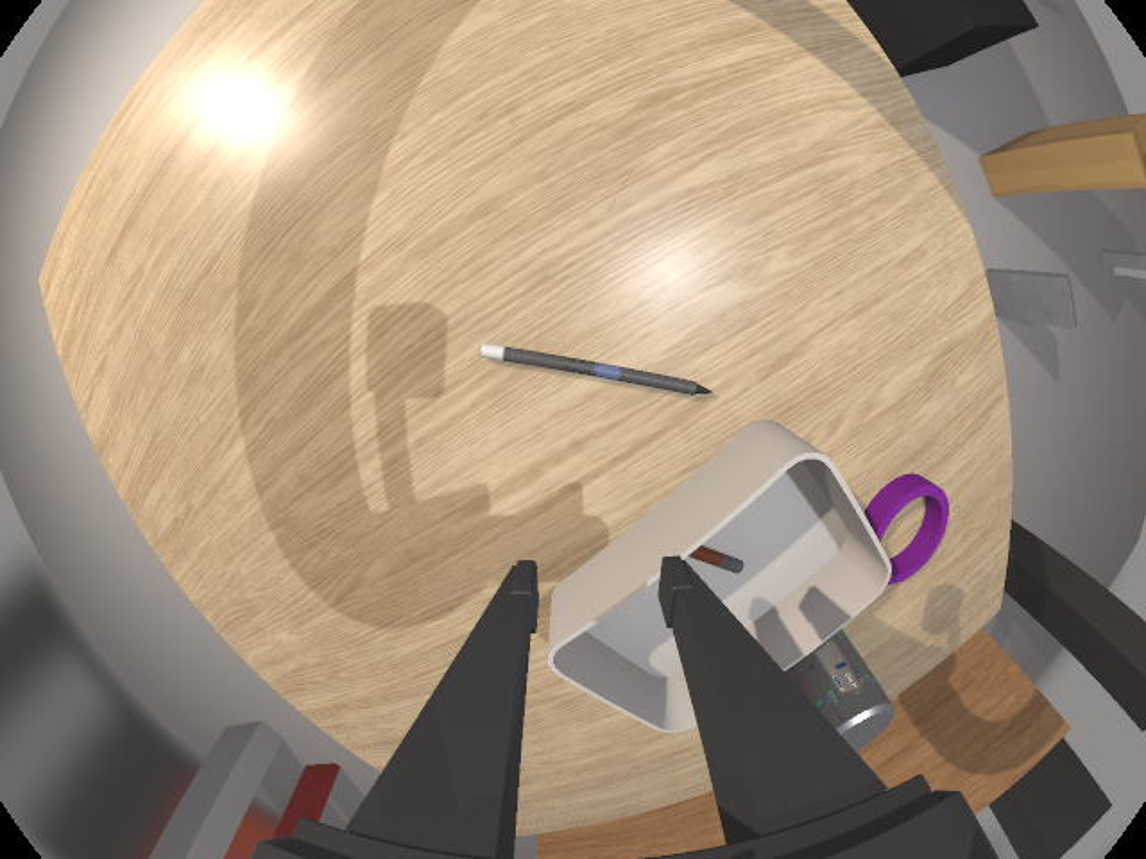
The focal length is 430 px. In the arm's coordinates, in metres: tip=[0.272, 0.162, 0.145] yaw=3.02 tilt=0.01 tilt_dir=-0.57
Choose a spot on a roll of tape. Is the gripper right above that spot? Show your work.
Roll of tape: at (928, 528)
Where the gripper would land: (588, 459)
Gap right in the picture: about 0.303 m
Gap up in the picture: about -0.074 m
Picture right, in the arm's axes = (cos(yaw), sin(yaw)) = (cos(3.02), sin(3.02)) = (-0.993, 0.121)
Picture up, in the arm's axes = (-sin(yaw), cos(yaw)) = (-0.121, -0.993)
Move = gap right * picture right + gap up * picture up = 0.303 * (-0.993, 0.121) + (-0.074) * (-0.121, -0.993) = (-0.292, 0.110) m
Target = tip + move = (0.272, 0.162) + (-0.292, 0.110) = (-0.020, 0.272) m
Distance to move = sqrt((-0.292)^2 + 0.110^2) = 0.312 m
Lined up (within 0.02 m)? 0.312 >= 0.02, so no
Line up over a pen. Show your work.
Pen: at (591, 369)
Where the gripper would land: (588, 459)
Gap right in the picture: about 0.002 m
Gap up in the picture: about 0.059 m
Picture right, in the arm's axes = (cos(yaw), sin(yaw)) = (cos(3.02), sin(3.02)) = (-0.993, 0.121)
Picture up, in the arm's axes = (-sin(yaw), cos(yaw)) = (-0.121, -0.993)
Move = gap right * picture right + gap up * picture up = 0.002 * (-0.993, 0.121) + 0.059 * (-0.121, -0.993) = (-0.009, -0.058) m
Target = tip + move = (0.272, 0.162) + (-0.009, -0.058) = (0.263, 0.104) m
Distance to move = sqrt((-0.009)^2 + (-0.058)^2) = 0.059 m
Lined up before the move (within 0.02 m)? 0.059 >= 0.02, so no
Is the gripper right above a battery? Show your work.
Battery: at (717, 559)
Where the gripper would land: (588, 459)
Gap right in the picture: about 0.089 m
Gap up in the picture: about -0.072 m
Picture right, in the arm's axes = (cos(yaw), sin(yaw)) = (cos(3.02), sin(3.02)) = (-0.993, 0.121)
Picture up, in the arm's axes = (-sin(yaw), cos(yaw)) = (-0.121, -0.993)
Move = gap right * picture right + gap up * picture up = 0.089 * (-0.993, 0.121) + (-0.072) * (-0.121, -0.993) = (-0.080, 0.082) m
Target = tip + move = (0.272, 0.162) + (-0.080, 0.082) = (0.192, 0.244) m
Distance to move = sqrt((-0.080)^2 + 0.082^2) = 0.115 m
Lined up (within 0.02 m)? 0.115 >= 0.02, so no
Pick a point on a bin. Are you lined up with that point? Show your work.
Bin: at (770, 596)
Where the gripper would land: (588, 459)
Gap right in the picture: about 0.147 m
Gap up in the picture: about -0.123 m
Picture right, in the arm's axes = (cos(yaw), sin(yaw)) = (cos(3.02), sin(3.02)) = (-0.993, 0.121)
Picture up, in the arm's axes = (-sin(yaw), cos(yaw)) = (-0.121, -0.993)
Move = gap right * picture right + gap up * picture up = 0.147 * (-0.993, 0.121) + (-0.123) * (-0.121, -0.993) = (-0.131, 0.140) m
Target = tip + move = (0.272, 0.162) + (-0.131, 0.140) = (0.141, 0.302) m
Distance to move = sqrt((-0.131)^2 + 0.140^2) = 0.192 m
Lined up (within 0.02 m)? 0.192 >= 0.02, so no
